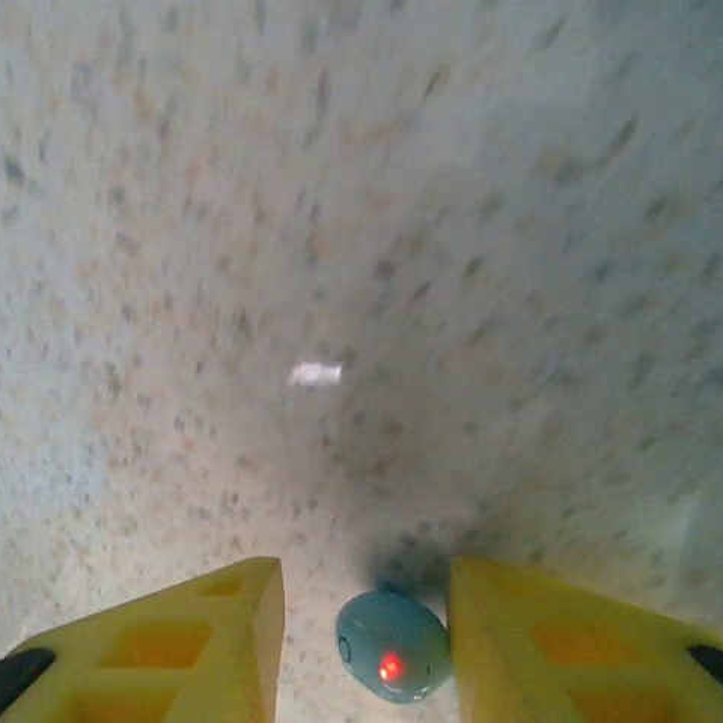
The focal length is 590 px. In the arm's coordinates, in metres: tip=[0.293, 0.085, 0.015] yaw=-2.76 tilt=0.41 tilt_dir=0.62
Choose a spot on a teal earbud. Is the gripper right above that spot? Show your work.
Teal earbud: pixel (392, 643)
Where the gripper would land: (383, 550)
Gap right in the image ≈ 0.005 m
Gap up in the image ≈ -0.009 m
Image right, in the arm's axes = (cos(yaw), sin(yaw)) = (cos(-2.76), sin(-2.76)) = (-0.928, -0.372)
Image up, in the arm's axes = (-sin(yaw), cos(yaw)) = (0.372, -0.928)
Move = gap right × image right + gap up × image up = 0.005 × (-0.928, -0.372) + (-0.009) × (0.372, -0.928) = (-0.008, 0.006) m
Target = tip + move = (0.293, 0.085) + (-0.008, 0.006) = (0.285, 0.091) m
Length of the move = √((-0.008)² + 0.006²) = 0.010 m
Lined up (within 0.02 m)? 0.010 < 0.02, so yes
